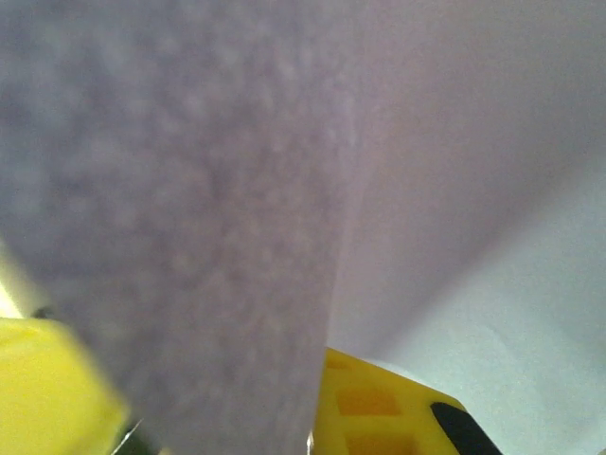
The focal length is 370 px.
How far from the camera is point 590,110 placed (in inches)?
3.16

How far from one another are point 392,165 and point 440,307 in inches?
2.16

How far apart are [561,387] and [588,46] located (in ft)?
0.27

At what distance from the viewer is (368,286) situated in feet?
0.56

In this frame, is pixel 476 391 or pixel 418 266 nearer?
pixel 476 391

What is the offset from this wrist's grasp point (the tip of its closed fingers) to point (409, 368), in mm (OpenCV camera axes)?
(41, 22, 54)

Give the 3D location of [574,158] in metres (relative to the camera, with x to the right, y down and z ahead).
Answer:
(0.062, -0.015, 0.085)

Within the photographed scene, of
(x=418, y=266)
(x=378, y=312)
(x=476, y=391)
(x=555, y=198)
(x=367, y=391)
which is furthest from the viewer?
(x=378, y=312)

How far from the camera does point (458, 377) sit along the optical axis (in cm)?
12.3

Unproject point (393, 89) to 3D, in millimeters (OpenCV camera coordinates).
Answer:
(31, -48, 133)

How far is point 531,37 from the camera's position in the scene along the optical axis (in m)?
0.09

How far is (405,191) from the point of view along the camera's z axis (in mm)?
137

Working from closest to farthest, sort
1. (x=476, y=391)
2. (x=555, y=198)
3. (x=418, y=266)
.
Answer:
(x=555, y=198)
(x=476, y=391)
(x=418, y=266)

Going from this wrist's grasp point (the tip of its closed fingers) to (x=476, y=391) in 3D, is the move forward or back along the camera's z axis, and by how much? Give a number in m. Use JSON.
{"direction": "forward", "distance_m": 0.023}

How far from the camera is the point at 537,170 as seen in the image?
9.3 cm

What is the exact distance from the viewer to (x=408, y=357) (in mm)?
147

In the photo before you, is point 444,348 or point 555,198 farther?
point 444,348

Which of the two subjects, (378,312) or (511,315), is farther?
(378,312)

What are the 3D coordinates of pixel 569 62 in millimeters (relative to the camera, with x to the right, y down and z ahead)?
(59, -36, 82)

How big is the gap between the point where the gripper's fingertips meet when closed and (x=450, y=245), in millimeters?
62

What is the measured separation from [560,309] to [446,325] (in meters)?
0.04

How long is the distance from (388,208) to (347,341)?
0.08m

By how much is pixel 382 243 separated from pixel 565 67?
0.291 ft

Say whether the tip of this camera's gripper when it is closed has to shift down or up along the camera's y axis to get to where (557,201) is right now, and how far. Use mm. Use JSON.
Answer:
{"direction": "up", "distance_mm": 41}

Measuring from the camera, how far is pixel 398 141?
0.449 ft

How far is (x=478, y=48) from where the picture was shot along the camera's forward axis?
4.00 inches
